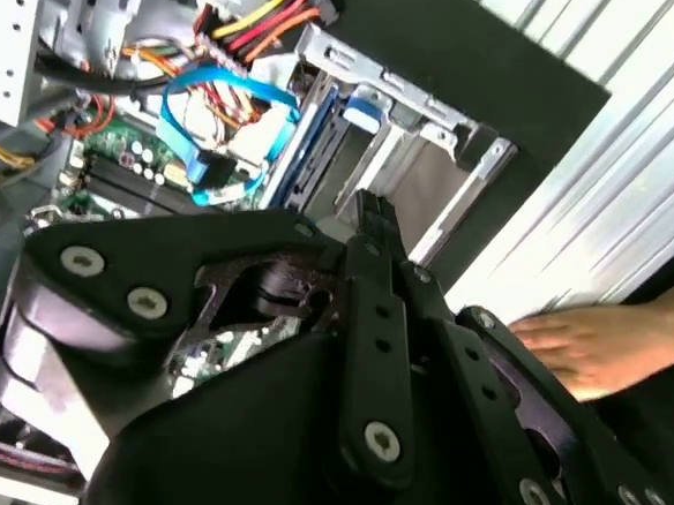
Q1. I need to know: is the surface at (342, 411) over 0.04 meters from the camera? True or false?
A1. True

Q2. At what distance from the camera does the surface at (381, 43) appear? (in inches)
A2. 6.9 inches

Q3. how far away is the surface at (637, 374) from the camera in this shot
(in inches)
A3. 17.2 inches

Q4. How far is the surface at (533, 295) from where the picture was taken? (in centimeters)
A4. 45.6 centimeters

